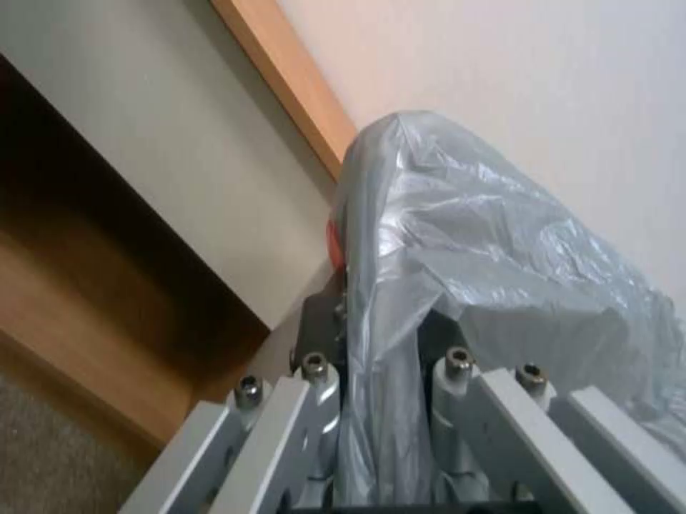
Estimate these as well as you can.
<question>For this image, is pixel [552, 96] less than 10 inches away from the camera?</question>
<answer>Nope</answer>
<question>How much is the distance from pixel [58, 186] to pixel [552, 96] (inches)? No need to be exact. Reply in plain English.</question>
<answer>Around 29 inches, point to point.</answer>
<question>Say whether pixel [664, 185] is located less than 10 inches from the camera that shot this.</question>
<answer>Nope</answer>
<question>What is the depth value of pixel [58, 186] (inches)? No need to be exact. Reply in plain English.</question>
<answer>I'd estimate 21 inches.</answer>
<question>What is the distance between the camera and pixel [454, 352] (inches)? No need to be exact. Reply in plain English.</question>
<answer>The depth is 4 inches.</answer>
